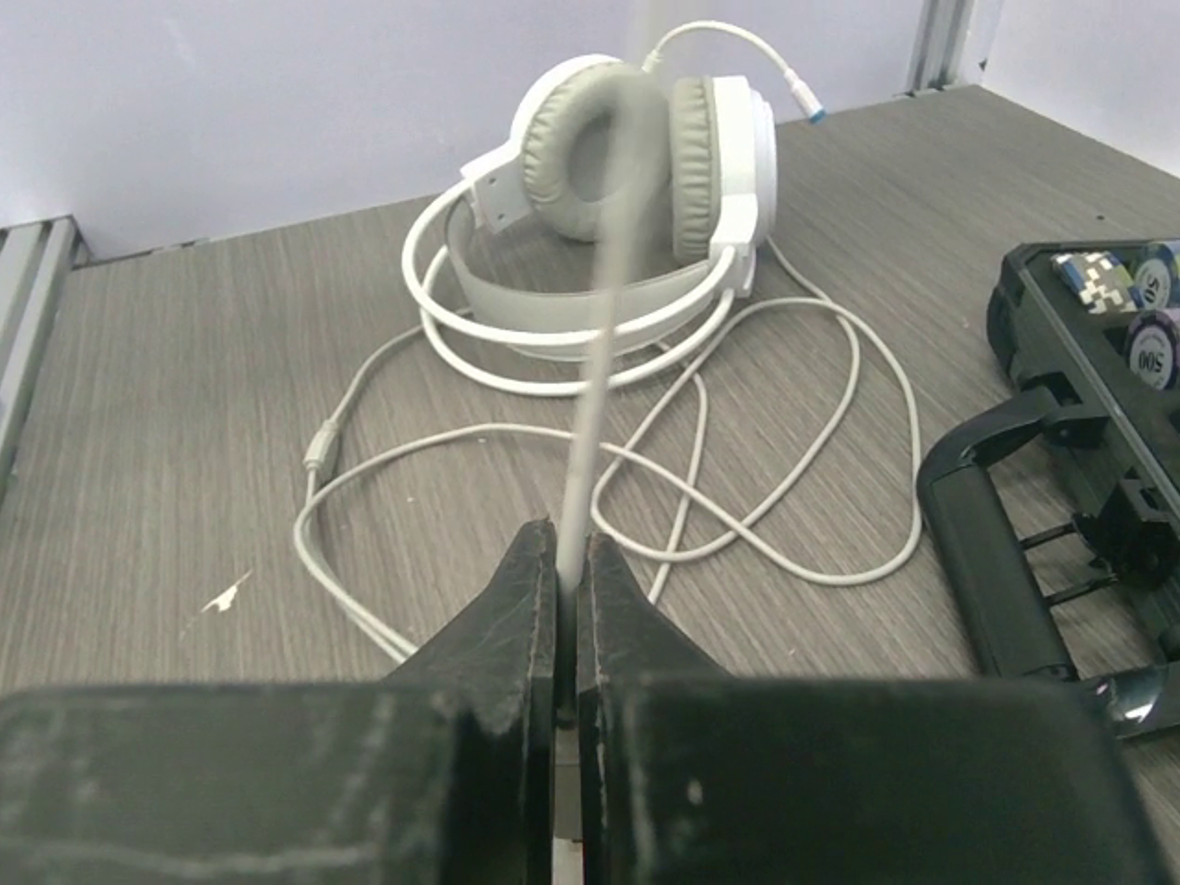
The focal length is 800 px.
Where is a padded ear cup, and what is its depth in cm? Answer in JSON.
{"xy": [568, 128], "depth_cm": 44.0}
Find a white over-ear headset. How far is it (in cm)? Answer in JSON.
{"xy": [531, 179], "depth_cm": 45.8}
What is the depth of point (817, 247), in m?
0.478
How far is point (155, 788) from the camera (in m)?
0.032
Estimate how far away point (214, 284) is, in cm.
49.7
